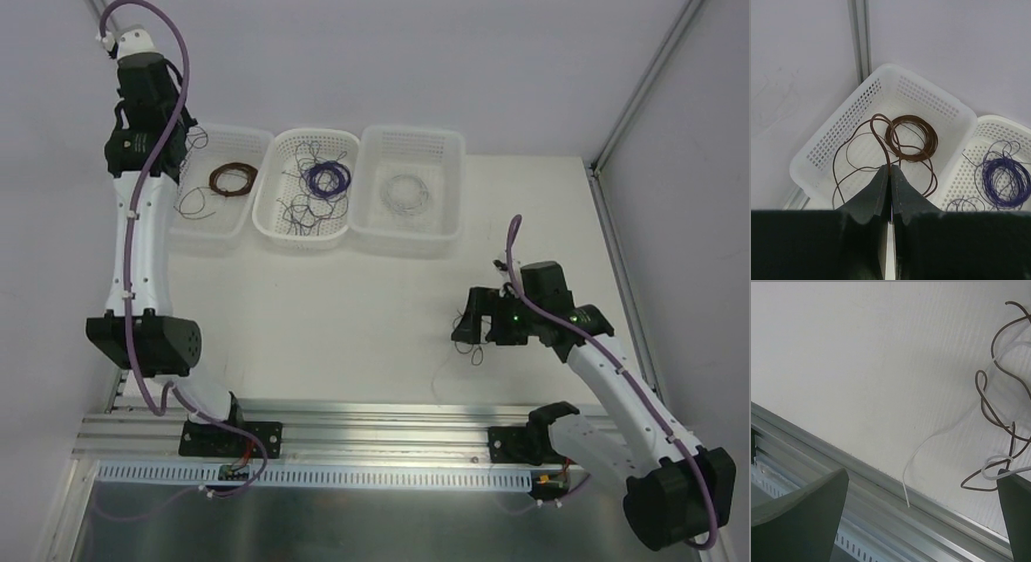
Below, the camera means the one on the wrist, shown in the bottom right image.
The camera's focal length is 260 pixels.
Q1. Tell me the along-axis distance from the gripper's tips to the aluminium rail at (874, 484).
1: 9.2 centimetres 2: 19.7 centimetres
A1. 1

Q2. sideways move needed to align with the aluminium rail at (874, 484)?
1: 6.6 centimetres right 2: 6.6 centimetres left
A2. 2

